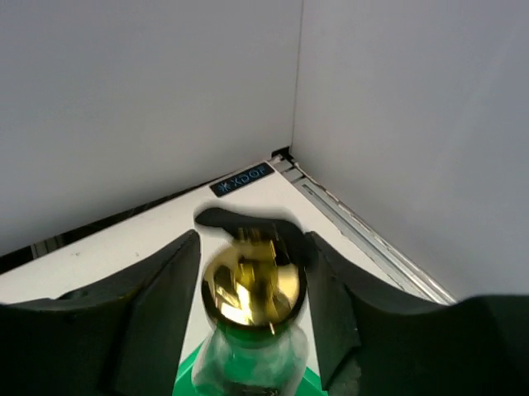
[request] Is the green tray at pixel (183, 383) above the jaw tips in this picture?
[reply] no
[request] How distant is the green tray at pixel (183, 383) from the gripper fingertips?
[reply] 184 mm
